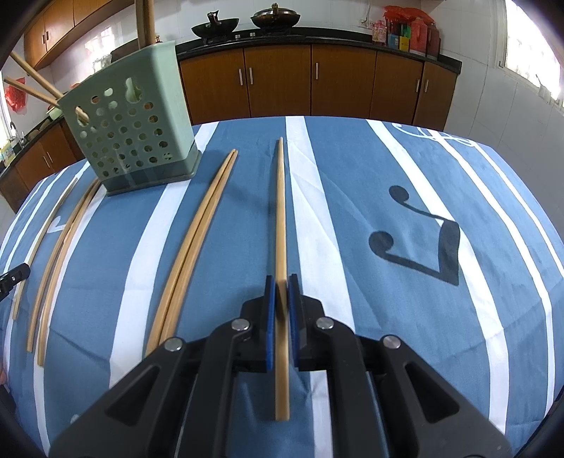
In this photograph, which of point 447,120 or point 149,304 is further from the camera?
point 447,120

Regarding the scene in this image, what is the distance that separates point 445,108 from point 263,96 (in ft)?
4.671

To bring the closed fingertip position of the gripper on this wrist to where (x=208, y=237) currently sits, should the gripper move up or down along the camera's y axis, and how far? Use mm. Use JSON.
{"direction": "up", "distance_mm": 31}

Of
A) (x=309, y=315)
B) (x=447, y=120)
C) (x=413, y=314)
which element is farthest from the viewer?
(x=447, y=120)

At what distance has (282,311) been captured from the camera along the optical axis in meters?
0.118

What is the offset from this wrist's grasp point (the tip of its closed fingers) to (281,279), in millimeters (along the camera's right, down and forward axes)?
(-1, -6, 1)

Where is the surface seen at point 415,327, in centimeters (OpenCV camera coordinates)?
(8.5, 6.2, 10.8)

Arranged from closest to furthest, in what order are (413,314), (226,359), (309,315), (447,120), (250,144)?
(226,359) → (309,315) → (413,314) → (250,144) → (447,120)

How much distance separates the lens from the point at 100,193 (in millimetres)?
213

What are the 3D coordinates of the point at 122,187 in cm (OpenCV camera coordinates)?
(-18.9, -5.1, 20.3)

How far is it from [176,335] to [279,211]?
118 millimetres

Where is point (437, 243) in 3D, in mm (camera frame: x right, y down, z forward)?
(131, 12, 147)

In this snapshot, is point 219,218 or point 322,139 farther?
point 322,139

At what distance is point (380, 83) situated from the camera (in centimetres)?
106.5

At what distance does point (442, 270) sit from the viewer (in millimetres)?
132

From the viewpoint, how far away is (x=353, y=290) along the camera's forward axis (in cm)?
12.9

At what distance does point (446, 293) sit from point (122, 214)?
30.1 centimetres

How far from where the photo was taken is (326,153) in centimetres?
23.3

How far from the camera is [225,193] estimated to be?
0.192 m

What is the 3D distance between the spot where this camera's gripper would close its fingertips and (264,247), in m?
0.036

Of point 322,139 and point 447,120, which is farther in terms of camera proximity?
point 447,120

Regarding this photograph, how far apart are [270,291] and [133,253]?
12.8cm

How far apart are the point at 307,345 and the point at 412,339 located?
8.2 centimetres

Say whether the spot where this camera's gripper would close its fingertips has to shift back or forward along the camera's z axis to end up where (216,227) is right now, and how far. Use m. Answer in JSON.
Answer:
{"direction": "forward", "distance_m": 0.037}

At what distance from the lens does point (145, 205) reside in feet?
0.623

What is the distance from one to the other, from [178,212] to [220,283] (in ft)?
0.278

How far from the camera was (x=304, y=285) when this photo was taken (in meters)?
0.133
